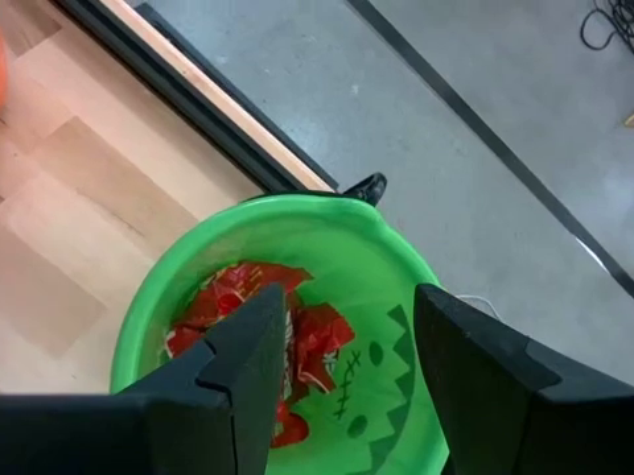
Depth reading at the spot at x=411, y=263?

23.3 centimeters

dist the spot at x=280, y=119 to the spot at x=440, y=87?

64.3 centimeters

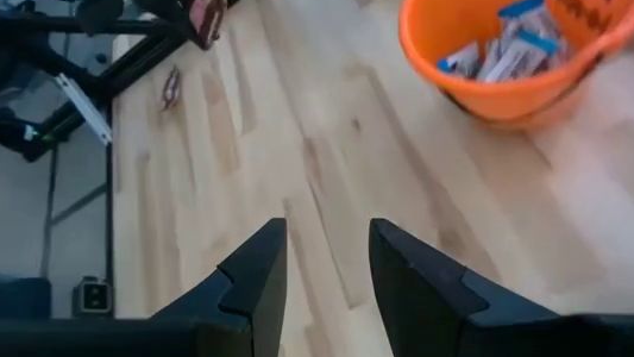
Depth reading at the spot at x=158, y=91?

72.5 centimeters

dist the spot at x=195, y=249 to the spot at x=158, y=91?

34.9 centimeters

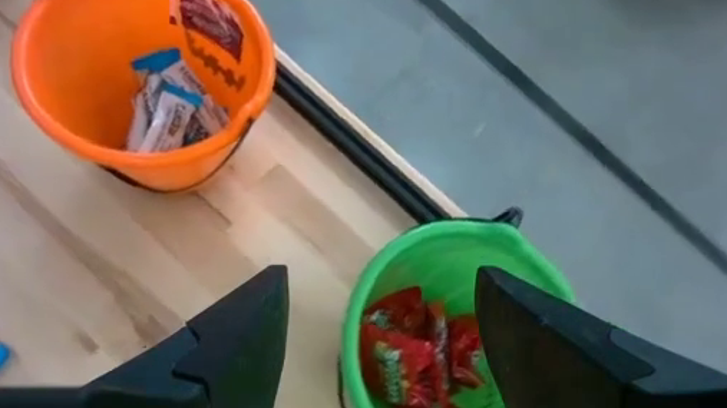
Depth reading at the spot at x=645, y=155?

169.4 centimeters

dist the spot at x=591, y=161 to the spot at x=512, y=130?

30.0 centimeters

